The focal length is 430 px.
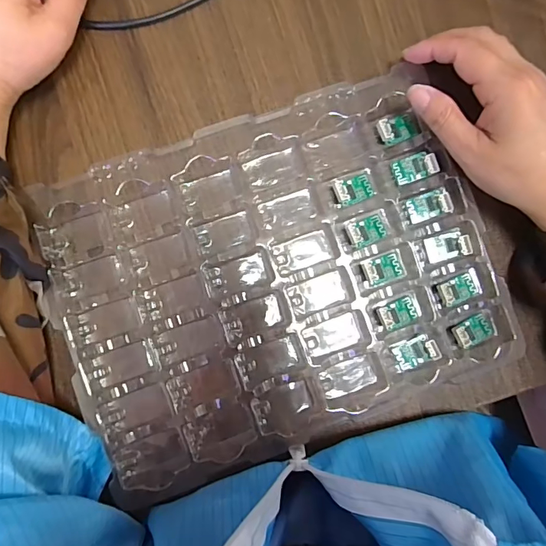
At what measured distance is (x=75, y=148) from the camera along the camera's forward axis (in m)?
0.289

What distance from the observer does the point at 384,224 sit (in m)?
0.298

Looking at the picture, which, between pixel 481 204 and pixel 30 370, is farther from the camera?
pixel 481 204

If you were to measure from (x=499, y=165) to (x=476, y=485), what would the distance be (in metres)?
0.179

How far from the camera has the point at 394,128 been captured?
0.296m

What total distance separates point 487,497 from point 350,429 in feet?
0.318

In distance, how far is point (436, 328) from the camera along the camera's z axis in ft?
0.951

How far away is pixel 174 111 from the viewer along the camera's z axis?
29.7 centimetres

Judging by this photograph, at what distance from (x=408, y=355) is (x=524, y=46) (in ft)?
0.780

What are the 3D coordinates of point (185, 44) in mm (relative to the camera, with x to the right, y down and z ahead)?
(-60, -158, 299)

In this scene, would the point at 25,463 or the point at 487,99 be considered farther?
the point at 487,99

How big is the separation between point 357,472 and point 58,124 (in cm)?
29.2

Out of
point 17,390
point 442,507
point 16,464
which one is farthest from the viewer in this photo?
point 17,390

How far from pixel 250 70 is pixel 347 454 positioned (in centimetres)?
26.0

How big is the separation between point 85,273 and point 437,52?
0.263 m

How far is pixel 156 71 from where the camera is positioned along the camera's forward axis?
297 mm

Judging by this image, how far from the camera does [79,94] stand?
0.293m

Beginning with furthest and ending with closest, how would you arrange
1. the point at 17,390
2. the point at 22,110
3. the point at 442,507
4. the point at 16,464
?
the point at 22,110 → the point at 17,390 → the point at 16,464 → the point at 442,507

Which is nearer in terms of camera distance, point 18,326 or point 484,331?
point 18,326

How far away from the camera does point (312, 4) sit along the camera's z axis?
1.001ft

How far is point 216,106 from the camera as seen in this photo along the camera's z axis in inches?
11.76

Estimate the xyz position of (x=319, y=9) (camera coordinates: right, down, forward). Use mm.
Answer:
(33, -186, 306)

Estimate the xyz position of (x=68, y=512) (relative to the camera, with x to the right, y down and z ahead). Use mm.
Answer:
(-104, 122, 221)
